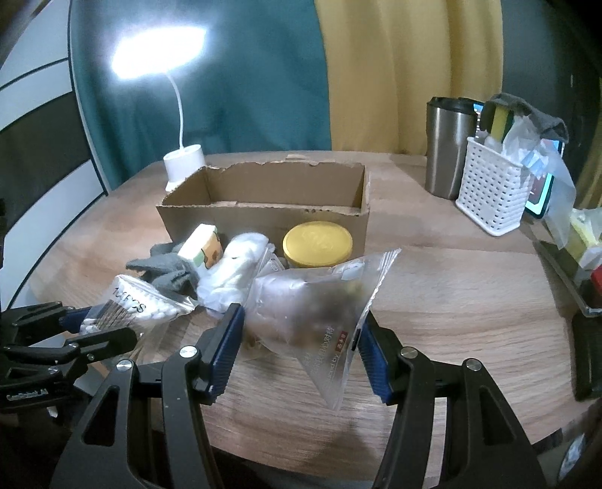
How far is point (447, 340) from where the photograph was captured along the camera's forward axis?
0.526 feet

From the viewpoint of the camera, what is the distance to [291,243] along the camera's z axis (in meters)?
0.190

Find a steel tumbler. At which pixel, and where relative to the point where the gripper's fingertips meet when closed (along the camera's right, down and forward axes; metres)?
[447,147], offset (0.222, -0.185, 0.142)

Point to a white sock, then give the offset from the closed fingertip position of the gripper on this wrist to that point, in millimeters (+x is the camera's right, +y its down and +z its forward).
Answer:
(234, 270), offset (-56, -16, 63)

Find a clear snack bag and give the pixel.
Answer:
(315, 304)

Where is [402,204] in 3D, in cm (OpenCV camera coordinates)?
(15.6, -6.4, 32.2)

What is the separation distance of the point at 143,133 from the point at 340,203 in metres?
0.677

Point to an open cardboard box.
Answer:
(271, 203)

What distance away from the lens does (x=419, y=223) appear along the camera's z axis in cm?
28.3

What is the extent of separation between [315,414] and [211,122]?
2.120 feet

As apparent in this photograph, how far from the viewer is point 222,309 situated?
17.8 centimetres

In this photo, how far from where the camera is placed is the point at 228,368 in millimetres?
83

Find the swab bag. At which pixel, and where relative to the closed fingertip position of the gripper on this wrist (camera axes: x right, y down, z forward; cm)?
[139,306], offset (-11.6, 0.7, 0.6)

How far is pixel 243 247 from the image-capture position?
21.4 centimetres

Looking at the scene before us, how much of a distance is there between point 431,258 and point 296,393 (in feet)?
0.659

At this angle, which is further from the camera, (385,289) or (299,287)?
(385,289)

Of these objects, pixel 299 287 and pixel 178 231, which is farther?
pixel 178 231

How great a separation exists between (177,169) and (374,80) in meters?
0.458

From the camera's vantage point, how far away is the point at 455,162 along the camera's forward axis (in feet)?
0.905

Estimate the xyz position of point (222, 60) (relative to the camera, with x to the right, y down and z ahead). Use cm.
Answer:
(-17.8, -43.6, 39.2)

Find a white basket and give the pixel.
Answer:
[496, 191]

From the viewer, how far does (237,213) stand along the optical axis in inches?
8.64

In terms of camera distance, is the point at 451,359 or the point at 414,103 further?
the point at 414,103
